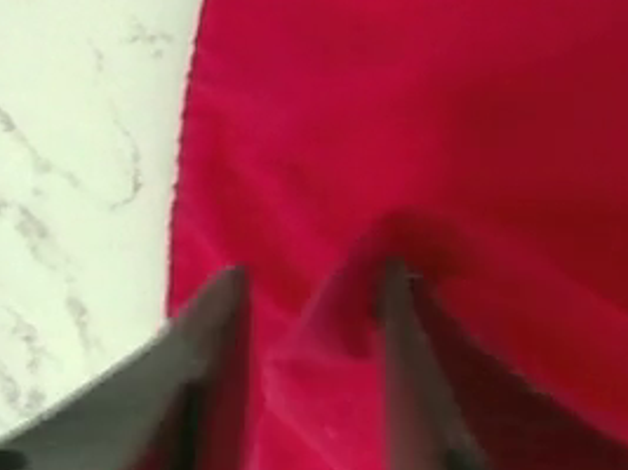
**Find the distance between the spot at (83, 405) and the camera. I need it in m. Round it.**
0.09 m, roughly.

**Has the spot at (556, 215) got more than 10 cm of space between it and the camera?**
yes

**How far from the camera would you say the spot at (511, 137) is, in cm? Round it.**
About 18 cm from the camera.

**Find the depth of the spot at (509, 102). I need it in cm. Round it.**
18 cm, roughly.

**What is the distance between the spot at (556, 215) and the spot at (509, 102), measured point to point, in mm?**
approx 24 mm

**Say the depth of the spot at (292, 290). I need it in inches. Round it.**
Estimated at 9 in.

